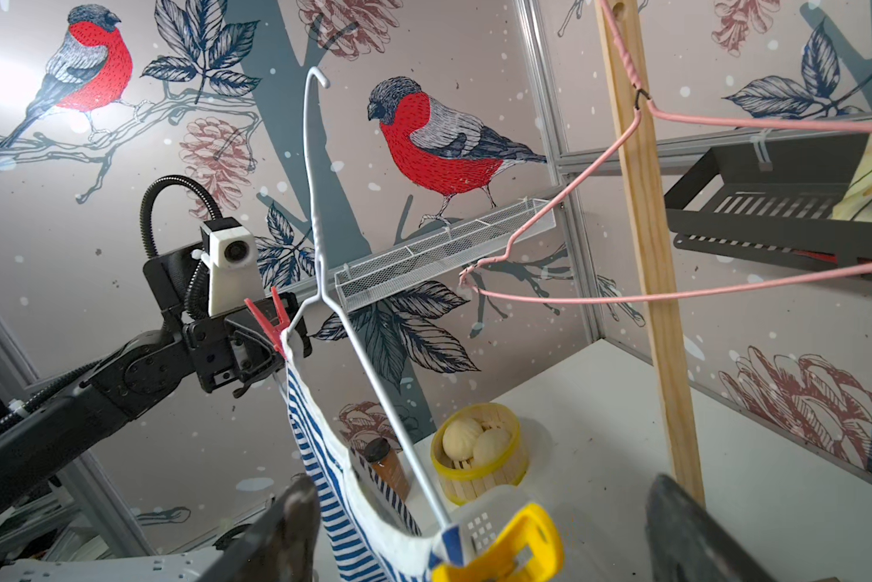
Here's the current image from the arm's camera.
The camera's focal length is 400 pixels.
What distance is the small red plastic clothespin @ 273,330 from the robot's fingertips, in centimetres? 28
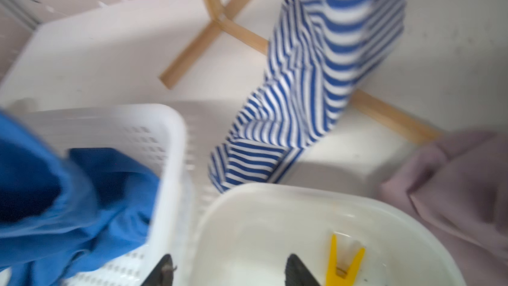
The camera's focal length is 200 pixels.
What distance is the yellow clothespin @ 340,279 from the robot's fingertips, in centimetres? 12
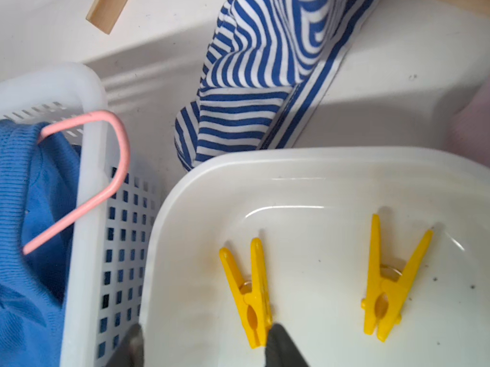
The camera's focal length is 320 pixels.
What distance is the yellow clothespin @ 249,292 from the robot's fingertips, in centimetres? 11
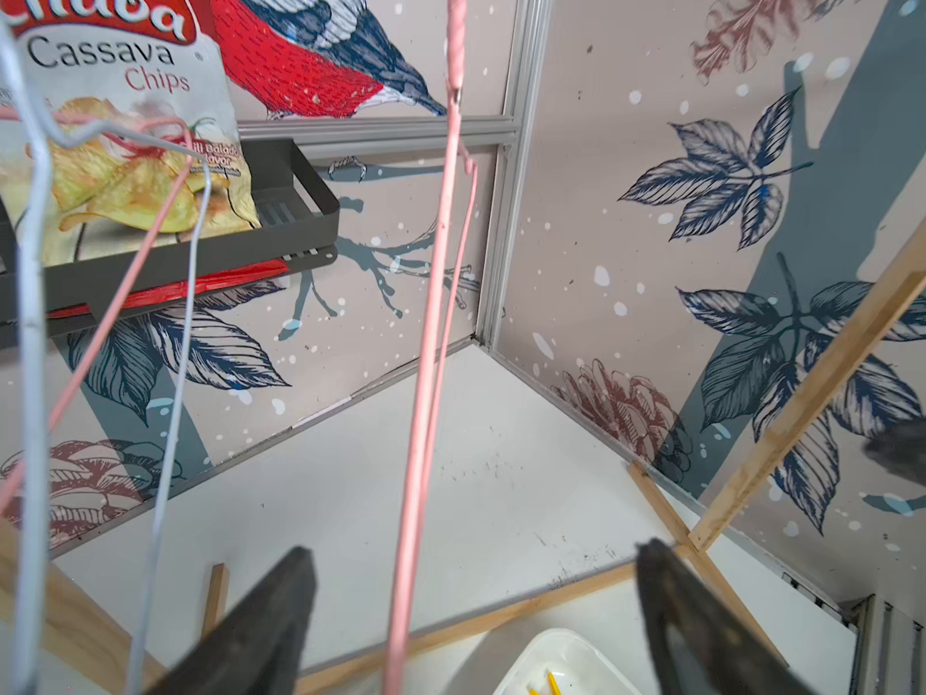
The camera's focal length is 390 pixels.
What distance is the white basket @ 558,653 from the robot's fingertips, in centimetres? 42
